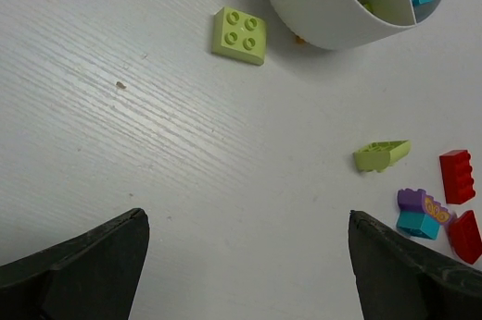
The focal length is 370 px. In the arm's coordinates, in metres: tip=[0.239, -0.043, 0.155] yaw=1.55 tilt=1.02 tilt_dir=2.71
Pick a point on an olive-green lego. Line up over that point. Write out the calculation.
Olive-green lego: pixel (239, 32)
Going straight down, the gripper lands at: (147, 201)
Error right in the image ≈ 0.064 m
Error up in the image ≈ 0.133 m
Image right, in the arm's axes = (cos(yaw), sin(yaw)) = (cos(1.55), sin(1.55)) = (0.021, 1.000)
Image up, in the arm's axes = (-sin(yaw), cos(yaw)) = (-1.000, 0.021)
Move = error right × image right + error up × image up = 0.064 × (0.021, 1.000) + 0.133 × (-1.000, 0.021) = (-0.132, 0.067) m
Goal = tip + move = (0.239, -0.043) + (-0.132, 0.067) = (0.107, 0.024) m
Distance to move = √((-0.132)² + 0.067²) = 0.148 m
Lined up already (within 0.02 m)? 0.148 ≥ 0.02, so no
